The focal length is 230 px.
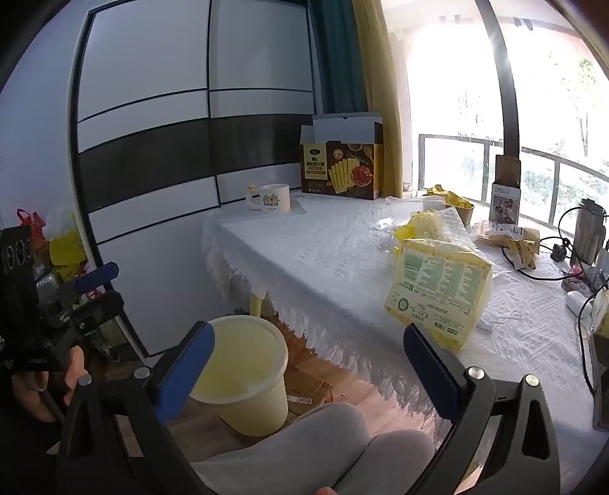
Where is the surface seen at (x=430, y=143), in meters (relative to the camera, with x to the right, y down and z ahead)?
(1.347, -1.231, 2.107)

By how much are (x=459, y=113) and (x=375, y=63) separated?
1.793m

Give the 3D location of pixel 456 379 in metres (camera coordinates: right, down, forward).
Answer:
(0.054, 0.045, 0.063)

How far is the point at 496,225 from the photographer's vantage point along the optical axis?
0.449 metres

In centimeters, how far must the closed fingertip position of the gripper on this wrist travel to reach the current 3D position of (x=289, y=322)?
31.6

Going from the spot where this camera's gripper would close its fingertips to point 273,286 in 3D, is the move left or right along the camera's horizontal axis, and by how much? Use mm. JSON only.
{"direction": "left", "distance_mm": 69}

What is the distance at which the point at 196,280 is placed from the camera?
94.0 cm

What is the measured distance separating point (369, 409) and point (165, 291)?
0.987 metres

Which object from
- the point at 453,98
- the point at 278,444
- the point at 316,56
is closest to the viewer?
the point at 278,444

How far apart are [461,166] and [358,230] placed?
2.165 metres

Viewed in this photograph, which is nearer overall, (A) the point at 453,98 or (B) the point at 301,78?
(B) the point at 301,78

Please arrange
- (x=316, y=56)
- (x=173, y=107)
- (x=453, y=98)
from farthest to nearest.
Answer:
(x=453, y=98) → (x=316, y=56) → (x=173, y=107)

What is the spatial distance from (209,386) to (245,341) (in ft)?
0.478

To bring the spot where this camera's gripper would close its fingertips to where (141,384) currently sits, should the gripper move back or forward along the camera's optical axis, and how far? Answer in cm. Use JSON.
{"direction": "back", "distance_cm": 7.3}

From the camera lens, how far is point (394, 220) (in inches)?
24.41

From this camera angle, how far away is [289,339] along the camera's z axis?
3.068 feet

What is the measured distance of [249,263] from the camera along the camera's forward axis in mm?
524

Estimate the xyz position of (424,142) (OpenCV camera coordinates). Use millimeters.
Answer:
(1301, -1264, 2154)

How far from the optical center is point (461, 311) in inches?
8.04

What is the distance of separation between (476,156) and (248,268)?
7.803 feet

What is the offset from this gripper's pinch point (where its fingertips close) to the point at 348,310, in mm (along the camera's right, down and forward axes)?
(51, 35, 166)

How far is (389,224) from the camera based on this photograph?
0.588m

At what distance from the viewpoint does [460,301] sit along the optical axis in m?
0.207

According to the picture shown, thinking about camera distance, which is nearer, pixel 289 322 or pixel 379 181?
pixel 289 322

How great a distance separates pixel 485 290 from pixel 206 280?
3.305ft

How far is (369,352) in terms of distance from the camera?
0.890 ft

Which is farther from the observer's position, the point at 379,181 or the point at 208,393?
the point at 379,181
